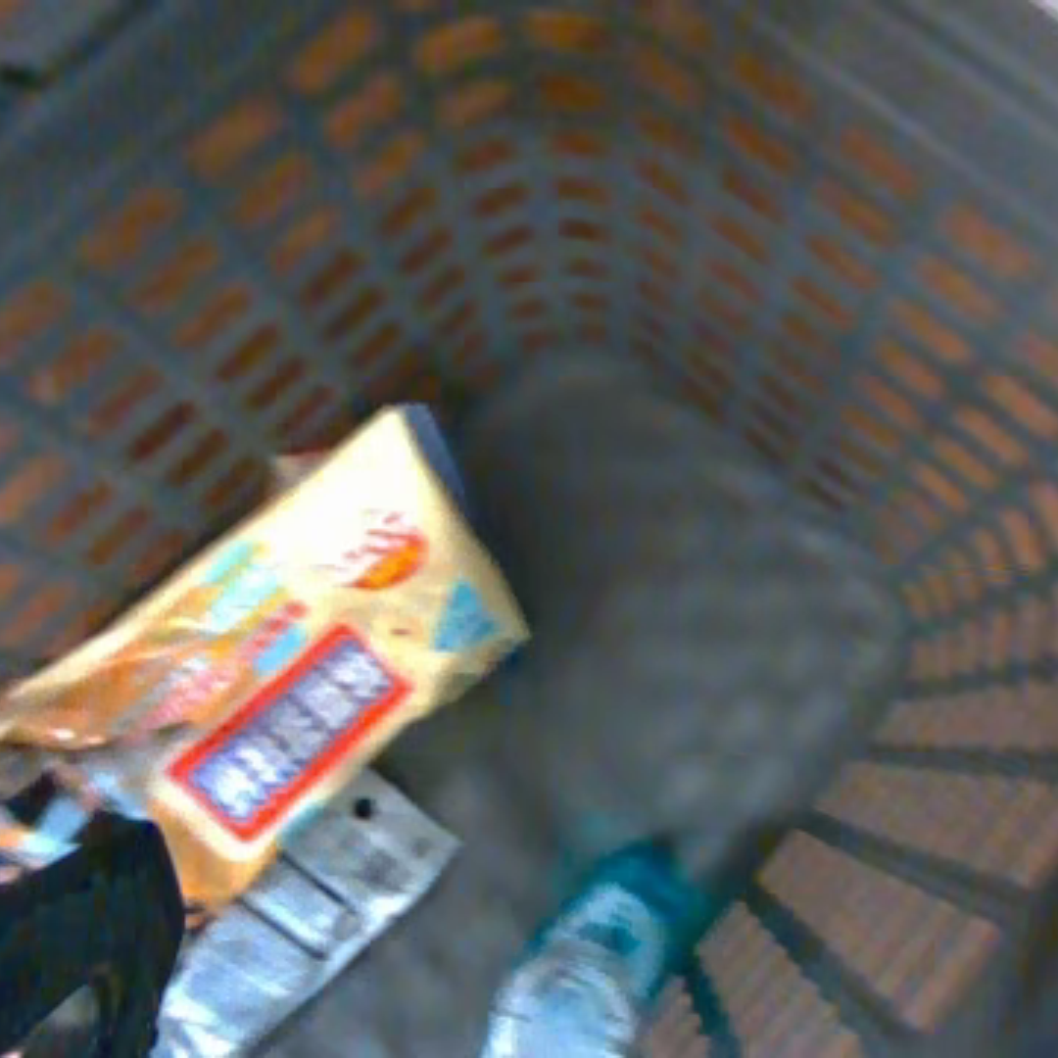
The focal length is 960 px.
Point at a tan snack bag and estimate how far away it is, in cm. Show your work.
Location: (218, 709)
Endpoints: (30, 863), (465, 528)
Size in the image = sqrt((465 - 30)^2 + (863 - 528)^2) = 549 px
Physical size ≈ 18.5 cm
Distance = focal length * physical size / size in the image = 960 * 18.5 / 549 = 32.3 cm
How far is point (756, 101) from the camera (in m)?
0.260
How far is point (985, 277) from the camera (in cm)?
24.7
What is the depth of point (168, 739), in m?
0.342
